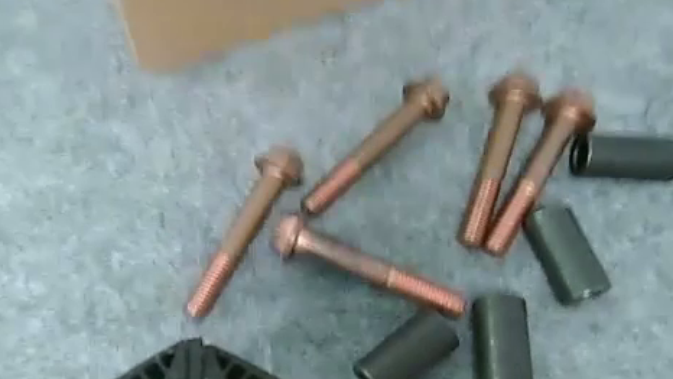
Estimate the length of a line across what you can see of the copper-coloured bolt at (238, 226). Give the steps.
True span ≈ 6.3 cm
Edge pixels: (198, 283), (292, 150)
Span in pixels = √((292 - 198)² + (283 - 150)²) = 163 px
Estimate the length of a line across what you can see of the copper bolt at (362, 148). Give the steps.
True span ≈ 6.6 cm
Edge pixels: (312, 189), (442, 86)
Span in pixels = √((442 - 312)² + (189 - 86)²) = 166 px
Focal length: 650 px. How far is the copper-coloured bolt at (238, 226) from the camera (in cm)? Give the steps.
Distance from the camera = focal length × true span / span in pixels = 650 × 6.3 / 163 = 25.1 cm
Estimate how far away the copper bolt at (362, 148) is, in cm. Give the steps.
Distance from the camera = focal length × true span / span in pixels = 650 × 6.6 / 166 = 25.8 cm
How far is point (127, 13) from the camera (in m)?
0.248
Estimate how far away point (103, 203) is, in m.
0.267
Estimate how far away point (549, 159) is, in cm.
25.0
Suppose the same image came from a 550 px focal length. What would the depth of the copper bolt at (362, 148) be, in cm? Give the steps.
Distance from the camera = focal length × true span / span in pixels = 550 × 6.6 / 166 = 21.9 cm
